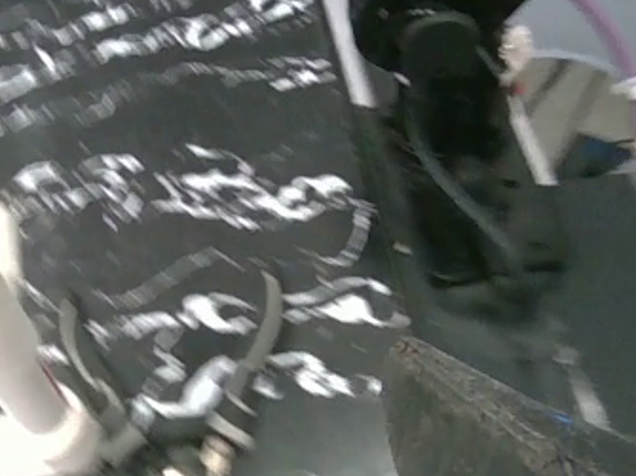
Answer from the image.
From where this photo was taken, how far away is pixel (35,435) in centimetres? Roughly is fine. Just the number. 34
How far away from the viewer does pixel (213,382) sit in centimetres? Roughly is fine. Just the number. 42
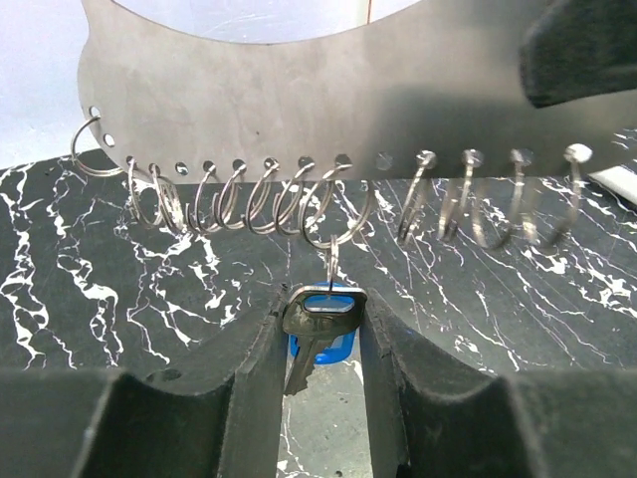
From where this photo was taken, how far away is pixel (165,247) in centimetres? Roughly is fine. Just the number. 42
How far away from the viewer does pixel (255,38) sit in centimetres? Roughly is fine. Just the number. 57
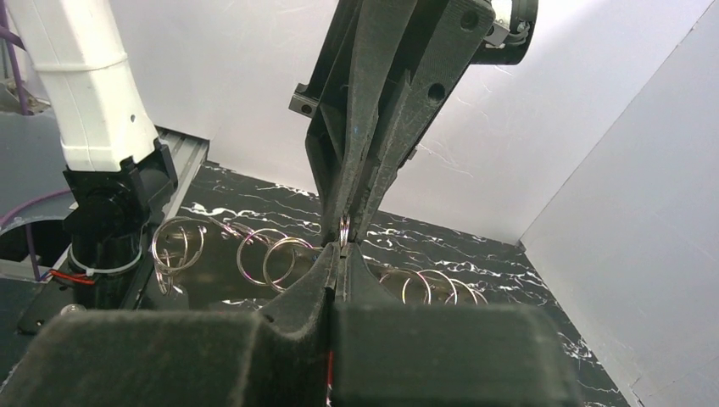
From where this photo was taken, how far away is pixel (297,298) in centimetres? Roughly is fine. Just the number. 9
How far away from the viewer does pixel (204,139) sit in centimetres? Roughly is fine. Just the number. 67
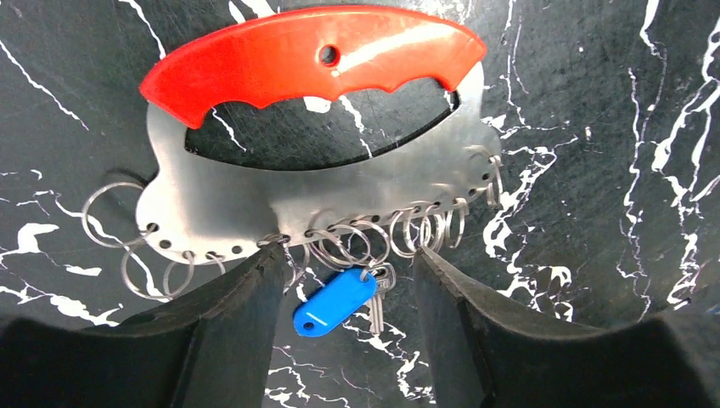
From where this photo was taken, how far away is pixel (385,222) in centimetres? Roughly is fine. Just the number. 17
How far away from the viewer does pixel (230,300) sit in centimetres? Roughly is fine. Just the number. 9
